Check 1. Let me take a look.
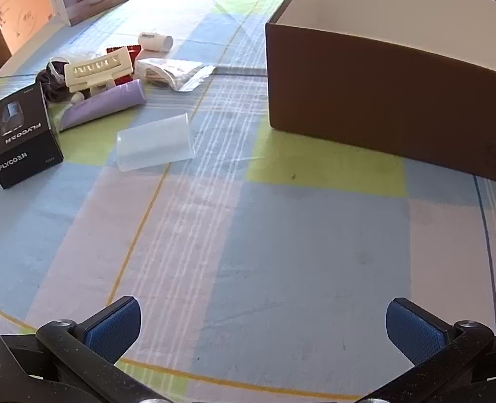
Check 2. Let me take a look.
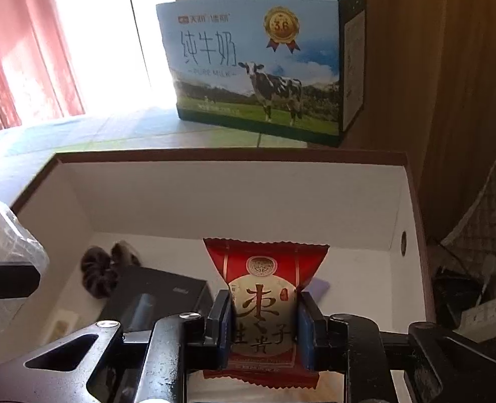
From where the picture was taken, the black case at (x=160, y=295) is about 29.1 centimeters away.
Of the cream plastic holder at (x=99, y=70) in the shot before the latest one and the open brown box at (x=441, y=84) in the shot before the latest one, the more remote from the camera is the cream plastic holder.
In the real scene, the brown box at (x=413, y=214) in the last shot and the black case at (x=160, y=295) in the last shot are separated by 20.2 centimeters, point to point.
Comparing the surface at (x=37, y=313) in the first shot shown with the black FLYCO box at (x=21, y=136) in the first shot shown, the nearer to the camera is the surface at (x=37, y=313) in the first shot shown.
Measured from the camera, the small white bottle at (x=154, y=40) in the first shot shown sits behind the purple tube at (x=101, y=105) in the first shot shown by 7.6 centimeters.
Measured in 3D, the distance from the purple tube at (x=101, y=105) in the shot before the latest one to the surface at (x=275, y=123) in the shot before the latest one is 20.0 centimeters.
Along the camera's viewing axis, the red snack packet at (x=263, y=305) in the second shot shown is 12.3 centimeters out.
